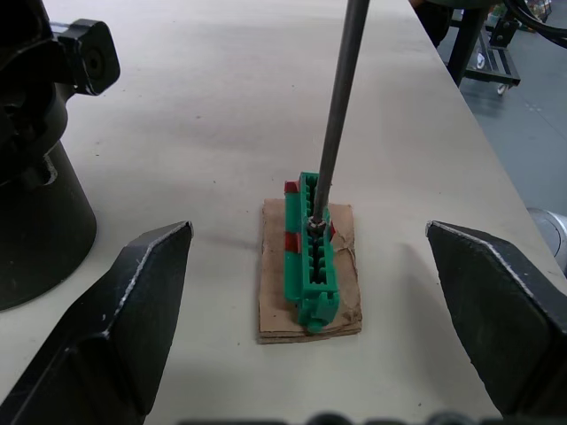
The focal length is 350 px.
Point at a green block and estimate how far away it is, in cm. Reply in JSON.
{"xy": [310, 276], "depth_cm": 8.5}
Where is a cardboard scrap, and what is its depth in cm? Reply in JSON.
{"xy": [278, 327], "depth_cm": 8.8}
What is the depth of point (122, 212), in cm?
11.4
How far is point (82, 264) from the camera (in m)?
0.10
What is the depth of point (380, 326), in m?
0.09
